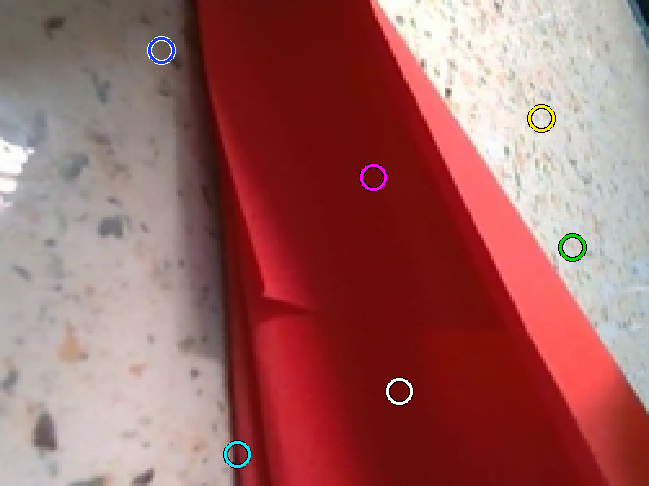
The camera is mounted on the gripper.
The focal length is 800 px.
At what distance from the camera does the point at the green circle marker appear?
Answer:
~18.0 centimeters
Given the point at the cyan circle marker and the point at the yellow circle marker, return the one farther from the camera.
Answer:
the point at the yellow circle marker
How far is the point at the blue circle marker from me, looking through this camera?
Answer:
~7.2 centimeters
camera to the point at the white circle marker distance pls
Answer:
~7.5 centimeters
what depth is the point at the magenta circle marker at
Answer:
~8.0 centimeters
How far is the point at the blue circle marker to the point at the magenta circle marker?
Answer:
~2.4 centimeters
